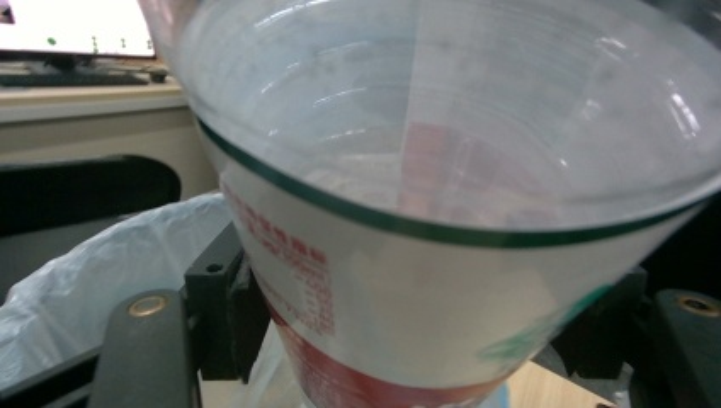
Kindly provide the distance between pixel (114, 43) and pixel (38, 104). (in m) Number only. 0.504
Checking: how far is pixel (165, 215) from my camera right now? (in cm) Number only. 25.2
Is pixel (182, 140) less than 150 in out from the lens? Yes.
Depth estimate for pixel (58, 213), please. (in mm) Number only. 721
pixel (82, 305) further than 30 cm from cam No.
